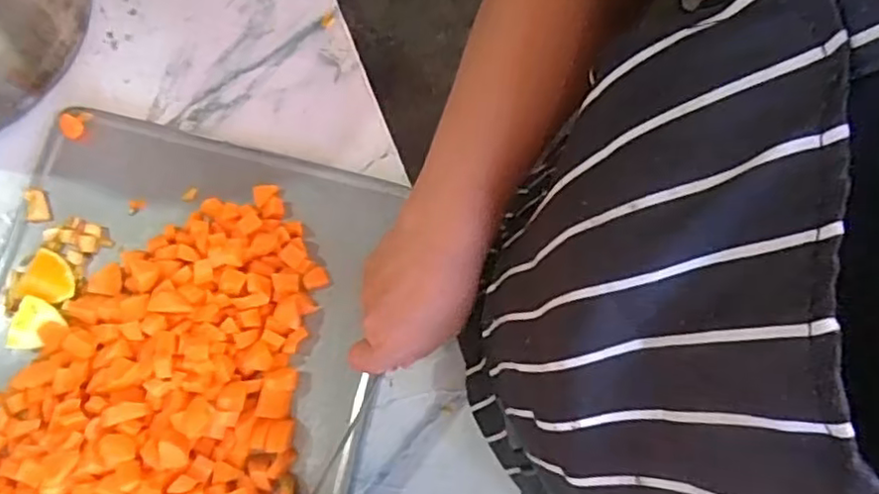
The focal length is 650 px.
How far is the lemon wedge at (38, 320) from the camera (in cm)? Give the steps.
Edge pixels: (42, 298), (12, 350)
Real size: about 4.8 cm
Size in the image = sqrt((42 - 12)^2 + (350 - 298)^2) = 60 px
Distance = focal length * real size / size in the image = 650 * 4.8 / 60 = 52.0 cm
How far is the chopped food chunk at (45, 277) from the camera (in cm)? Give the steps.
Edge pixels: (14, 284), (76, 284)
Real size: about 5.1 cm
Size in the image = 76 - 14 = 62 px
Distance = focal length * real size / size in the image = 650 * 5.1 / 62 = 53.5 cm
